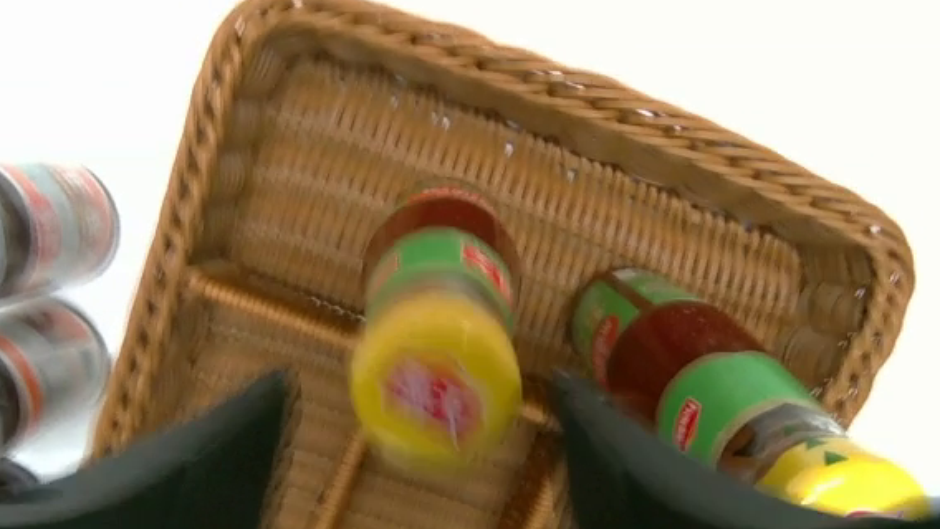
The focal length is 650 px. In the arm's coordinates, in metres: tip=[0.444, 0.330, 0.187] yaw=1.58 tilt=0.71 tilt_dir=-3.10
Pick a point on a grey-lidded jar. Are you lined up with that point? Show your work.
Grey-lidded jar: pixel (4, 228)
Going straight down, the gripper lands at: (419, 381)
Offset right in the picture ≈ -0.158 m
Offset up in the picture ≈ 0.028 m
Picture right, in the arm's axes = (cos(yaw), sin(yaw)) = (cos(1.58), sin(1.58)) = (-0.009, 1.000)
Picture up, in the arm's axes = (-sin(yaw), cos(yaw)) = (-1.000, -0.009)
Move = offset right × picture right + offset up × picture up = -0.158 × (-0.009, 1.000) + 0.028 × (-1.000, -0.009) = (-0.027, -0.158) m
Goal = tip + move = (0.444, 0.330) + (-0.027, -0.158) = (0.417, 0.172) m
Distance to move = √((-0.027)² + (-0.158)²) = 0.160 m
Lined up (within 0.02 m)? 0.160 ≥ 0.02, so no
